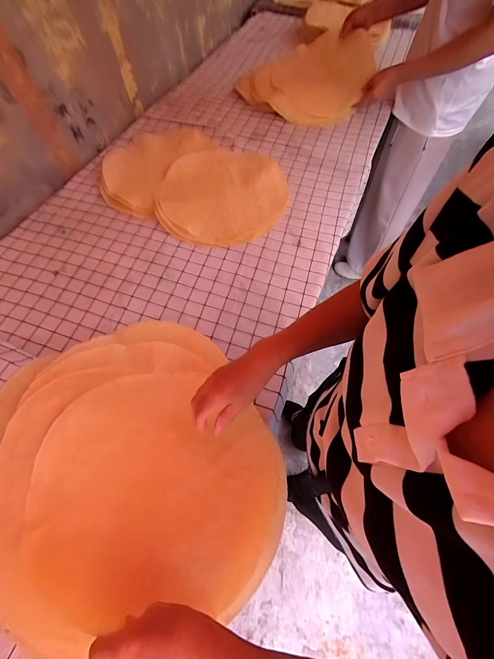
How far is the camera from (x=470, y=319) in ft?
0.510

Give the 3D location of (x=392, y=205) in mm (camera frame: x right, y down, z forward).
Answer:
(633, -543, 1223)

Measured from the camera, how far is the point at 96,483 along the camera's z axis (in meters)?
0.411

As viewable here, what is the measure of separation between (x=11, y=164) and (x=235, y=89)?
0.780 metres

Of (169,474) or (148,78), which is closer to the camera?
(169,474)

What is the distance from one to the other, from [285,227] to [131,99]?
81.3cm

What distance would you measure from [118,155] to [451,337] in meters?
1.014

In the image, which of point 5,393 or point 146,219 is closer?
point 5,393

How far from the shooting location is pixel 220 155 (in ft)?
2.852

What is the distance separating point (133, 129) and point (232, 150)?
0.352m

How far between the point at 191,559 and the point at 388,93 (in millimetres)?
1325

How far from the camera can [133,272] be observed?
67.0 centimetres

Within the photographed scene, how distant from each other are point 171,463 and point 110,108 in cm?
111.9

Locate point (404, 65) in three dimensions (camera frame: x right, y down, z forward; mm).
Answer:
(461, -774, 822)

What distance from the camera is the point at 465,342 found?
0.159 meters

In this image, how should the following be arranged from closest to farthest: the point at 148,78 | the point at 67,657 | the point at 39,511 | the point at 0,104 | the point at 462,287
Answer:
the point at 462,287 < the point at 67,657 < the point at 39,511 < the point at 0,104 < the point at 148,78

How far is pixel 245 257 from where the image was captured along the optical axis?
2.250 feet

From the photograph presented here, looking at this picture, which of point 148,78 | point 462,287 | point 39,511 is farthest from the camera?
point 148,78

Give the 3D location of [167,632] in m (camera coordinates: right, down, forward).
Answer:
(-0.075, 0.283, 0.262)

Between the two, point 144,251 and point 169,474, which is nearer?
point 169,474

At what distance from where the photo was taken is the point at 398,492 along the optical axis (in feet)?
0.605

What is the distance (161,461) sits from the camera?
1.402 ft

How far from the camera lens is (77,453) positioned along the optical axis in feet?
1.384
